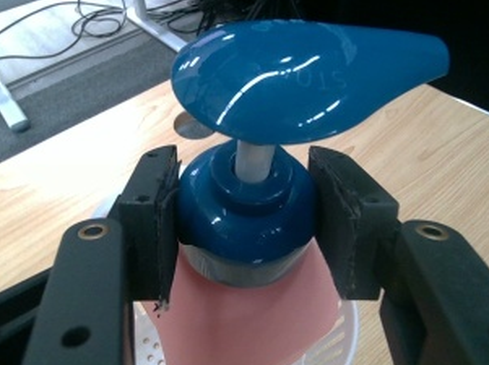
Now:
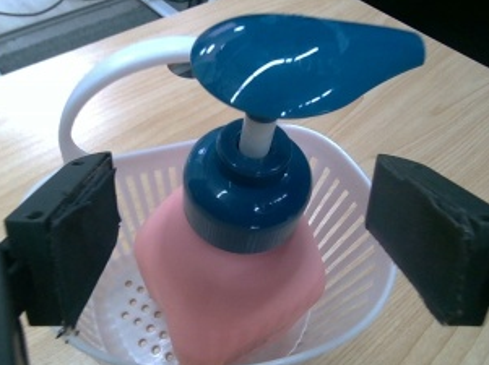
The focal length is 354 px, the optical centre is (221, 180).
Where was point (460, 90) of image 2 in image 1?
[447, 132]
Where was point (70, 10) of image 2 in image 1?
[86, 49]
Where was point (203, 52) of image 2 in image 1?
moved
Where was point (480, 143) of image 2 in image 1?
[465, 186]
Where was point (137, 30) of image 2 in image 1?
[146, 94]
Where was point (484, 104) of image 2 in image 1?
[470, 146]
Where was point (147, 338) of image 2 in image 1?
out of view
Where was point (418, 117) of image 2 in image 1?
[406, 164]
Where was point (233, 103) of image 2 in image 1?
moved
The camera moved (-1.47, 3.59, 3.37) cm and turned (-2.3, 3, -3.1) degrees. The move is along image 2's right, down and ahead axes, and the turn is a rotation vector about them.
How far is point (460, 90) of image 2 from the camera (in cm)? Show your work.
In image 1: (447, 132)
Lens distortion: small
Corrected for the turn = (447, 132) rotated by (2.3, -3, 3.1) degrees = (425, 131)
Parallax in y = 131 - 90 = 41 px
Pixels from centre = 131 - 180 = -49 px
Depth = (focal length * move down - pixels from centre * move ahead) / parallax = (354 * 3.59 - (-49) * 3.37) / 41 = (1270.86 - (-165.13)) / 41 = 1435.99 / 41 = 35.0 cm
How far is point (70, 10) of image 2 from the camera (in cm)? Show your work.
In image 1: (86, 49)
Lens distortion: small
Corrected for the turn = (86, 49) rotated by (2.3, -3, 3.1) degrees = (70, 22)
Parallax in y = 22 - 10 = 12 px
Pixels from centre = 22 - 180 = -158 px
Depth = (focal length * move down - pixels from centre * move ahead) / parallax = (354 * 3.59 - (-158) * 3.37) / 12 = (1270.86 - (-532.46)) / 12 = 1803.32 / 12 = 150.3 cm
